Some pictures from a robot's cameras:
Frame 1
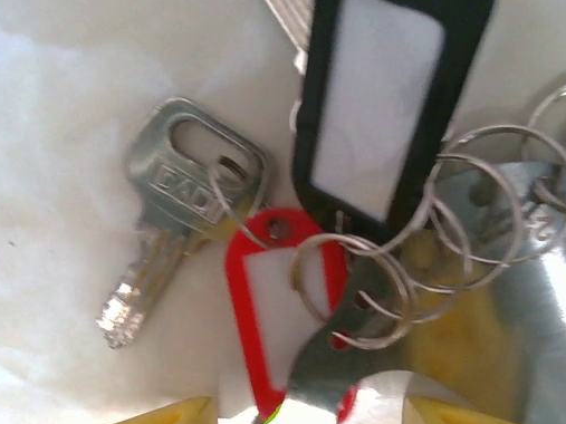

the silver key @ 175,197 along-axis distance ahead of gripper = 1 cm
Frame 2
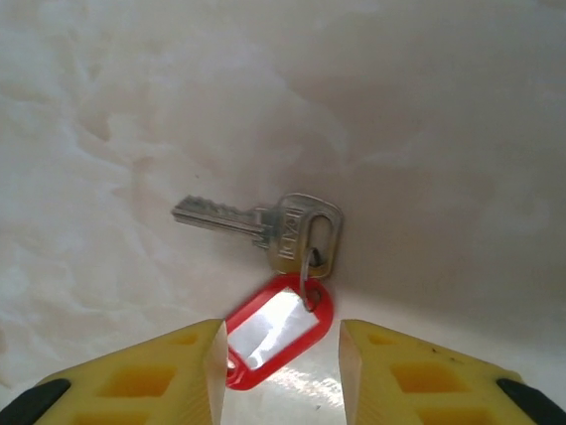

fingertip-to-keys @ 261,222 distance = 4 cm
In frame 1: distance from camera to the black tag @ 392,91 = 6 cm
